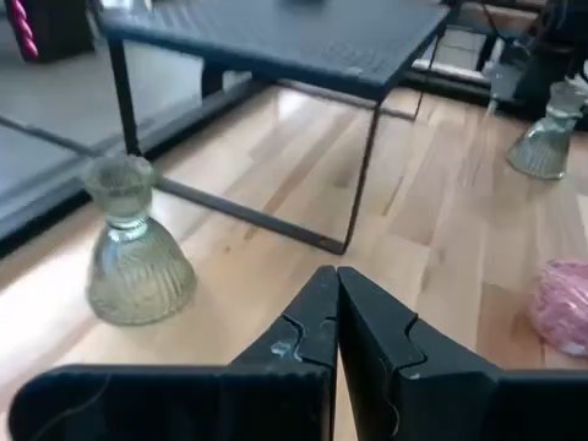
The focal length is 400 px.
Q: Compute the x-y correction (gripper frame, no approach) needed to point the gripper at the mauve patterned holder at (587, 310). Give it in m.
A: Right 0.161 m; down 0.074 m
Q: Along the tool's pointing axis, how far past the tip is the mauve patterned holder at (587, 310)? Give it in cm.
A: Roughly 10.9 cm
